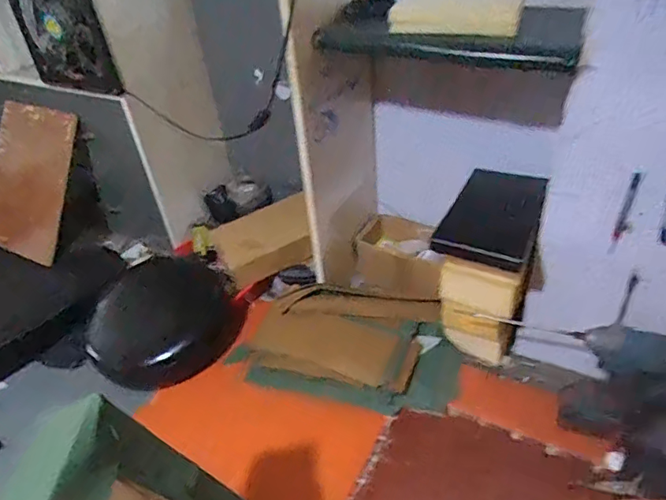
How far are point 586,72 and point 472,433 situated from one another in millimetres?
671

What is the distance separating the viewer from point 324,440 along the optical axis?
1.004 m

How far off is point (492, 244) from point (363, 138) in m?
0.398

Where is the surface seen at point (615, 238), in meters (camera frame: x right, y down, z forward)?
(0.474, -0.019, 0.843)

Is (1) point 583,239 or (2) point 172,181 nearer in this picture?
(1) point 583,239

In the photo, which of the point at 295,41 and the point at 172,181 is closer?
the point at 295,41

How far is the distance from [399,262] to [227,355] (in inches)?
18.26

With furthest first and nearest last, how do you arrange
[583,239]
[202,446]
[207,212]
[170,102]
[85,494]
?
1. [207,212]
2. [170,102]
3. [202,446]
4. [583,239]
5. [85,494]

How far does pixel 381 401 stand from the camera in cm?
104.3

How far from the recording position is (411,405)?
3.394ft

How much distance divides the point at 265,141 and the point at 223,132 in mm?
157

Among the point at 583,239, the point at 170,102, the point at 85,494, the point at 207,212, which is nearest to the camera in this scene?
the point at 85,494

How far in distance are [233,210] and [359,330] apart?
550mm

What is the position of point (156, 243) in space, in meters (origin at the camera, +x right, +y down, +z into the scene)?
(-0.520, -0.020, 1.476)

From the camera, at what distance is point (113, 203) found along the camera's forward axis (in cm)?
146.6

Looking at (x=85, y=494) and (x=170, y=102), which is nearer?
(x=85, y=494)

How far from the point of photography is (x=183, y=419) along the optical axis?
3.433 ft

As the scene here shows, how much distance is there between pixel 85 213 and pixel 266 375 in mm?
741

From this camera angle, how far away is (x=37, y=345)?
1.168 m

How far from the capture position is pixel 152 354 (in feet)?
3.730

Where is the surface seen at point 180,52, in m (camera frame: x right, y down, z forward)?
(-0.381, -0.491, 1.248)

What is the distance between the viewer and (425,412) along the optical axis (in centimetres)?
102.5

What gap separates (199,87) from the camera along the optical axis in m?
1.335
